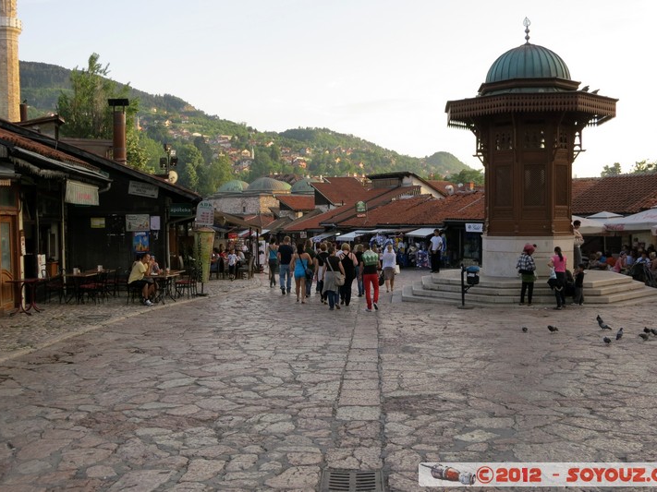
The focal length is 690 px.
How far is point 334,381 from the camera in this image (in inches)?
318

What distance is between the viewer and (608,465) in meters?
5.12

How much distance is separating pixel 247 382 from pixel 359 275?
10829mm

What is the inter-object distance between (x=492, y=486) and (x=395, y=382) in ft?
10.4

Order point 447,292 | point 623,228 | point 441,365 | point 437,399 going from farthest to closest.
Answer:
point 623,228
point 447,292
point 441,365
point 437,399

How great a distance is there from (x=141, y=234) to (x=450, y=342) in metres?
12.5

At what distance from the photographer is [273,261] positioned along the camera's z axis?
75.1 ft

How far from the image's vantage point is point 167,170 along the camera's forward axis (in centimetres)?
3160

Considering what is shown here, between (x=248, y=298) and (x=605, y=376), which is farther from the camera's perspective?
(x=248, y=298)

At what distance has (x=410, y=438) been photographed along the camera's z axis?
231 inches

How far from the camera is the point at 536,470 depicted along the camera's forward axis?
16.6 feet

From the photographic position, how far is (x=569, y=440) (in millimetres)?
5713

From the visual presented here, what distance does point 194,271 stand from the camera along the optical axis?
23.2m

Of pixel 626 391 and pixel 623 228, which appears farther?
pixel 623 228

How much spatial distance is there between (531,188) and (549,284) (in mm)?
2944

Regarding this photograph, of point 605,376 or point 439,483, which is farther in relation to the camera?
point 605,376

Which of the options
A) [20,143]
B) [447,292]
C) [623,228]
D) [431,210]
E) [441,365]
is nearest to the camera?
[441,365]

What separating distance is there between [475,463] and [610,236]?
25.5 m

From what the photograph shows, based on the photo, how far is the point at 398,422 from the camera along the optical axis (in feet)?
20.8

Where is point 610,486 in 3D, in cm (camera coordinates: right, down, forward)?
(197, 168, 479)

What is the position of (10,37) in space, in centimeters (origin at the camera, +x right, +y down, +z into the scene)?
(-1770, -1163, 3837)

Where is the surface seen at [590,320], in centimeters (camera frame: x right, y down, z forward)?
(504, 144, 1323)

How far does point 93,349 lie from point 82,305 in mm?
6510
